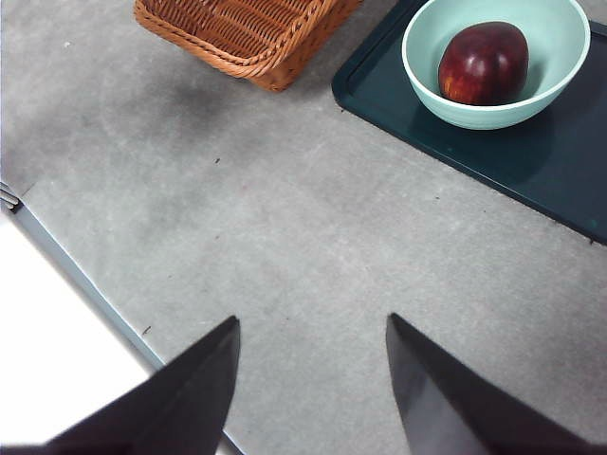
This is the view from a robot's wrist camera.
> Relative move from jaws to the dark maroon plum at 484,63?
right by 12 cm, then up by 7 cm, then forward by 21 cm
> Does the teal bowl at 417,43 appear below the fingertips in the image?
no
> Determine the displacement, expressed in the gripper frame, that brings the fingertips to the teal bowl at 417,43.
right by 8 cm, then up by 8 cm, then forward by 25 cm
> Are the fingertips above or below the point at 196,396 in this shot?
above
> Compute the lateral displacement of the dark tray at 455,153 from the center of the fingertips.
right by 11 cm
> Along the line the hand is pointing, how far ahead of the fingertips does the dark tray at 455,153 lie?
approximately 22 cm
